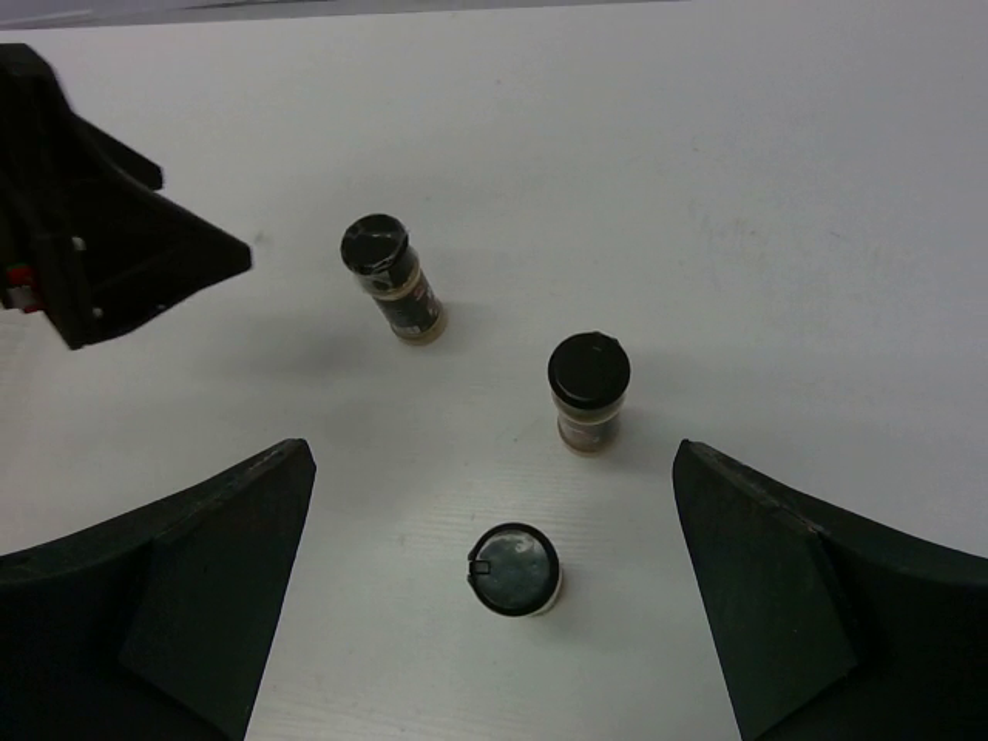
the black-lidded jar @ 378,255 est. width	3.4 centimetres
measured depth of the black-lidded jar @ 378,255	34.3 centimetres
